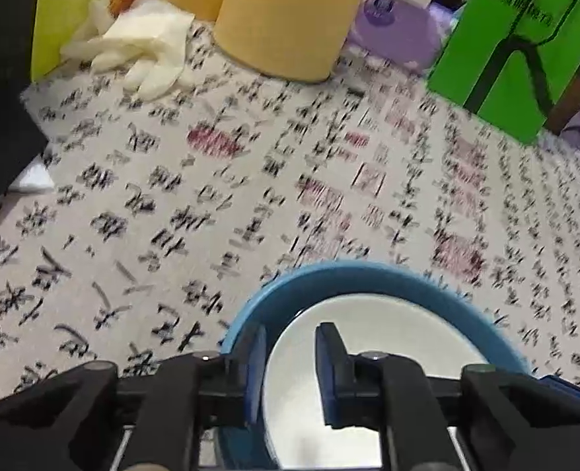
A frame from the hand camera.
**Work out which of the calligraphy-print tablecloth at pixel <294, 182> and pixel <56, 314> is closer to the camera.**
Pixel <56, 314>.

**Tell me the distance from the camera to pixel <224, 416>. Answer in centimetres.**
9.8 centimeters.

**So how far away from us is pixel <540, 217> in this picture? Answer in centimetres.**
50.4 centimeters.

**Is pixel <96, 217> more remote from the camera than pixel <361, 175>? Answer yes or no.**
No.

**What's the range from the camera to pixel <471, 94>? Answer in centimetres.**
63.9 centimeters.

